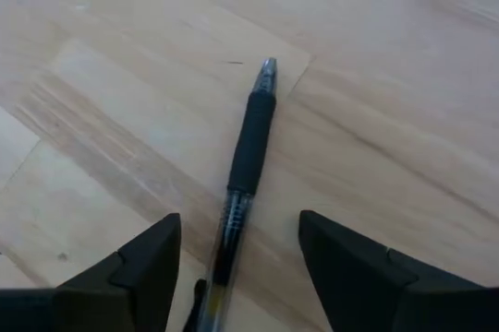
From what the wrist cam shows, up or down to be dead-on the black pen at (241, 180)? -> up
